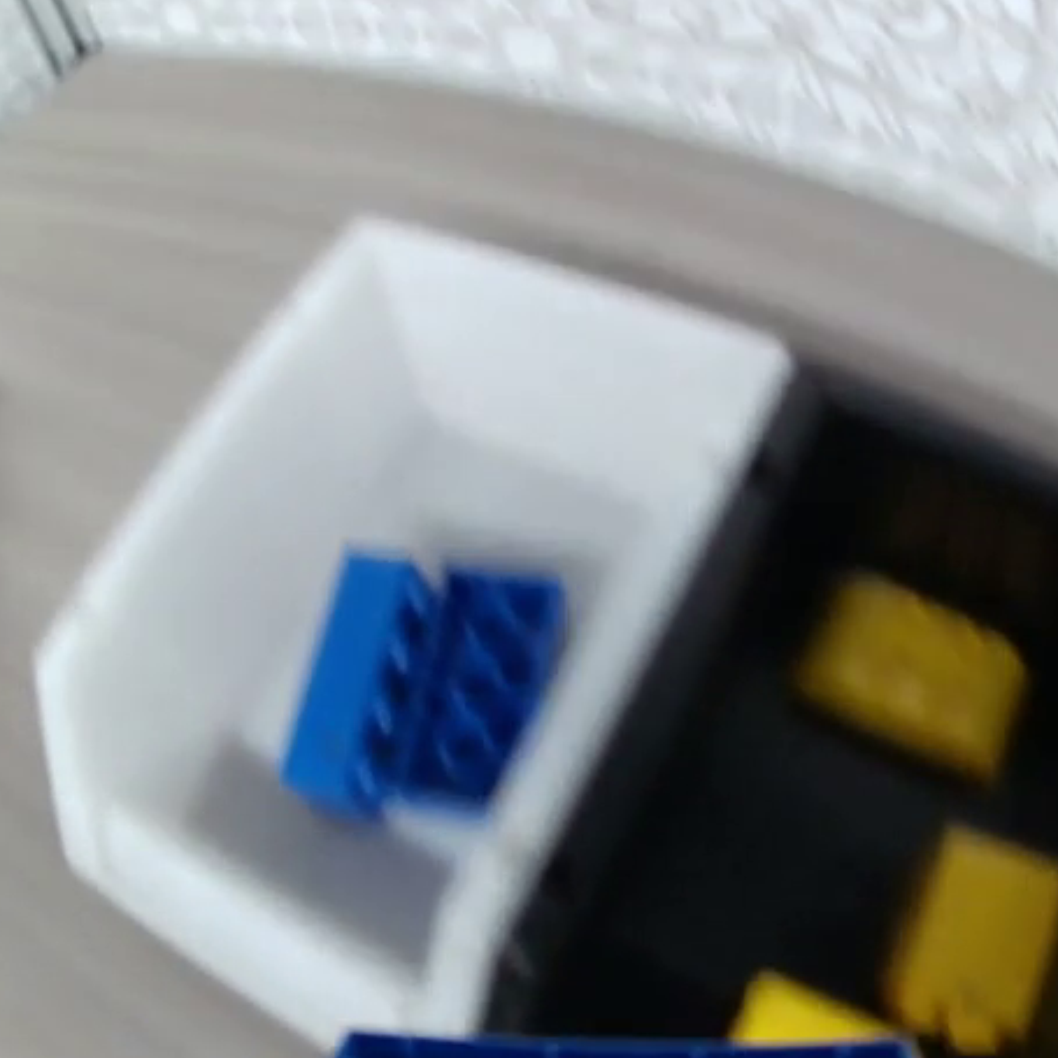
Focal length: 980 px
The width of the yellow lego at [933, 682] is 0.037 meters.
The camera sees the yellow lego at [933, 682] at a depth of 0.237 meters.
